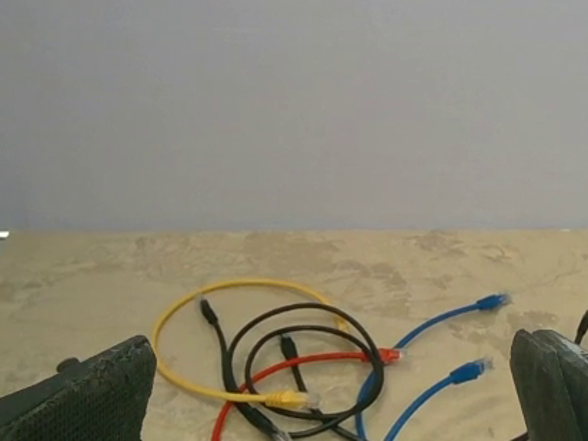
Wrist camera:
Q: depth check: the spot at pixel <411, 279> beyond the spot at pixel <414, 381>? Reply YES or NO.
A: YES
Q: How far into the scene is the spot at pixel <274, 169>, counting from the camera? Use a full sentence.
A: The z-distance from the camera to the spot at pixel <274, 169> is 73.8 centimeters.
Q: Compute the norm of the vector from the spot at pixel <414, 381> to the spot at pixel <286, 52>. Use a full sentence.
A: The distance of the spot at pixel <414, 381> from the spot at pixel <286, 52> is about 36.9 centimeters.
